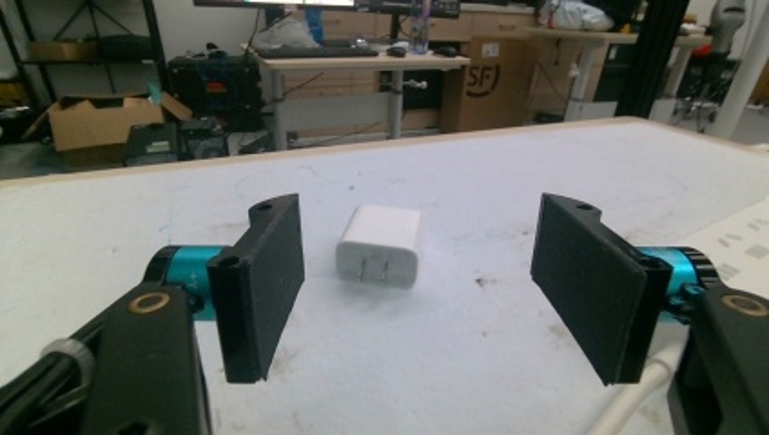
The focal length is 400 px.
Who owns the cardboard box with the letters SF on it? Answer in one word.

Unknown

open gripper how much for the white plug adapter at pixel (379, 245)? Reply in plain English.

The real width of the white plug adapter at pixel (379, 245) is roughly 4.4cm.

What is the distance between the camera and the white plug adapter at pixel (379, 245)? Reply in plain English.

The z-distance from the camera to the white plug adapter at pixel (379, 245) is 22.0cm.

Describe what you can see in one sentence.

A white two-prong plug adapter lies on a scuffed white tabletop between my two black gripper fingers, with desks and cardboard boxes in the cluttered room behind.

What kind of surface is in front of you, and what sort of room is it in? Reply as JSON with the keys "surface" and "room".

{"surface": "white tabletop with scuffs and marks", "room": "cluttered workspace with desks"}

